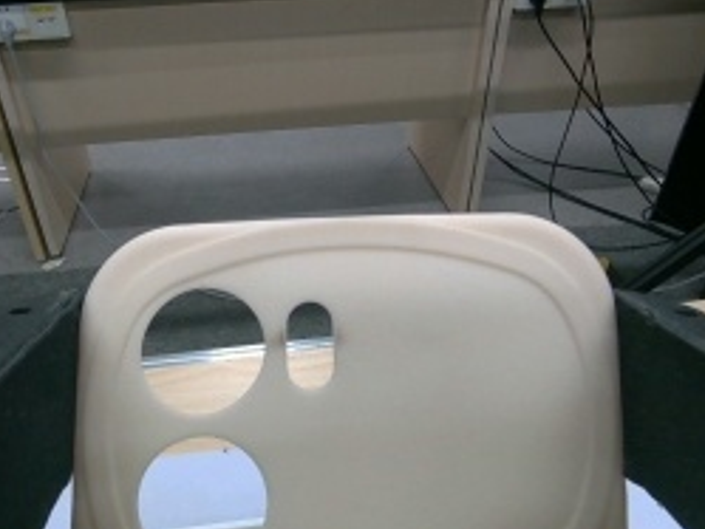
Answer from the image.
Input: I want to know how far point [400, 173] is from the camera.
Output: 6.9 feet.
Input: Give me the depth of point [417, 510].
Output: 0.3 feet.
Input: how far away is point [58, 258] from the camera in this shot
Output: 5.4 feet.
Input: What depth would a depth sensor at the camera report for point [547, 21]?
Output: 4.9 feet.
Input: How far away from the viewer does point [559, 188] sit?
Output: 6.5 feet.
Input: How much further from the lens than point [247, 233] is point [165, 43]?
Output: 4.4 feet.
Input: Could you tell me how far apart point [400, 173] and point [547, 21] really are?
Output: 2.3 feet.
